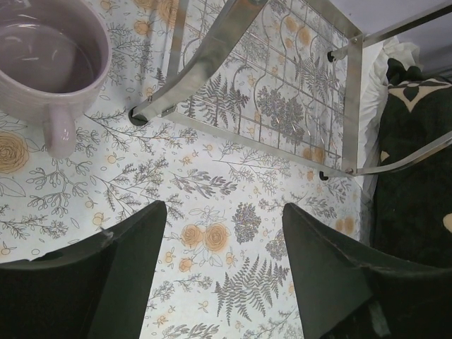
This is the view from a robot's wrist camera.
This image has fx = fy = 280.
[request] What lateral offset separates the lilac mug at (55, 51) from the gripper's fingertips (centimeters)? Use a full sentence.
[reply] Measured left/right from the fingertips, the lilac mug at (55, 51) sits 17.0 cm to the left.
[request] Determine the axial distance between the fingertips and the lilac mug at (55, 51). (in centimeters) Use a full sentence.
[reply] Only counting the approach direction, the lilac mug at (55, 51) is forward of the fingertip plane by 18.9 cm.
